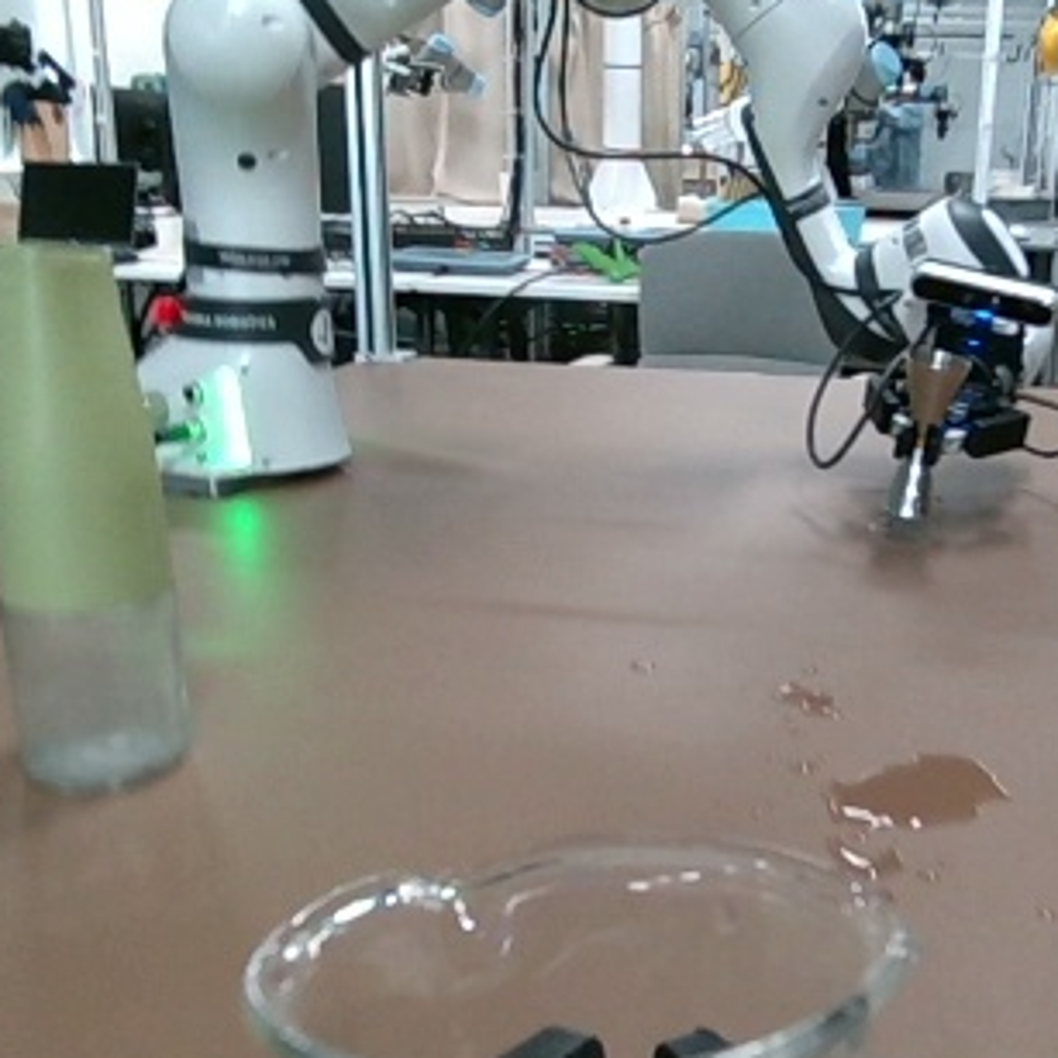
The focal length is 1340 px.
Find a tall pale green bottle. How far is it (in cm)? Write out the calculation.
Position in the image: (74, 480)
Edge pixels: (46, 246), (109, 787)
Span in pixels = √((109 - 46)² + (787 - 246)²) = 545 px
Real span ≈ 23.5 cm
Distance = focal length · real span / span in pixels = 1340 · 23.5 / 545 = 57.8 cm
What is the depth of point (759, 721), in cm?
68.5
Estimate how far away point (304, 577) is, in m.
0.889
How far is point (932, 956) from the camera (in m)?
0.490
